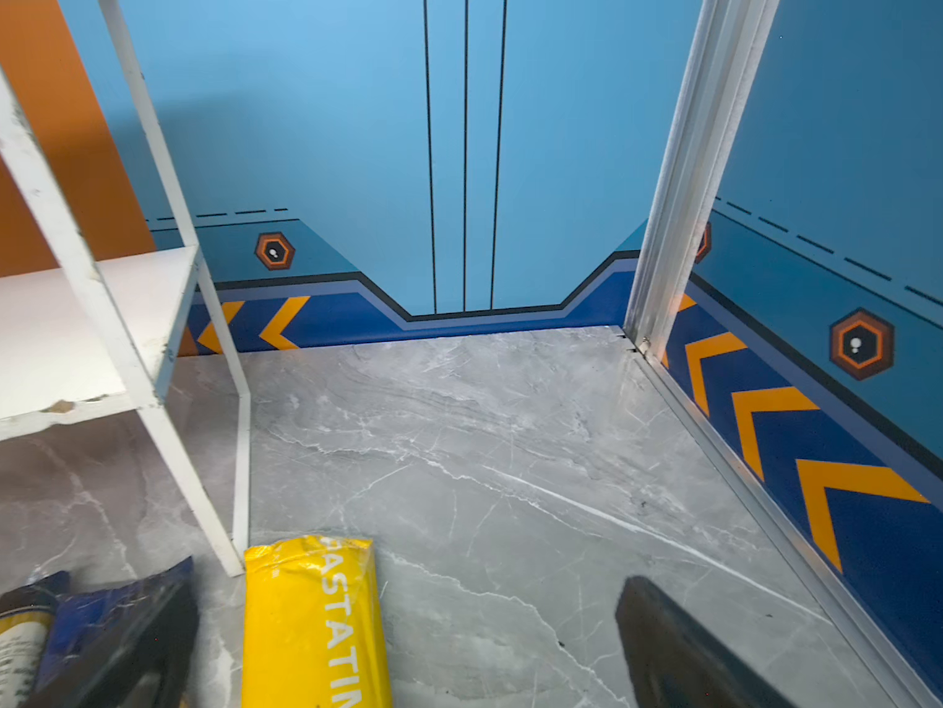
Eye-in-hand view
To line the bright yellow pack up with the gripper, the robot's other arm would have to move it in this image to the right.
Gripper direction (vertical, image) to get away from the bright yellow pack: up.
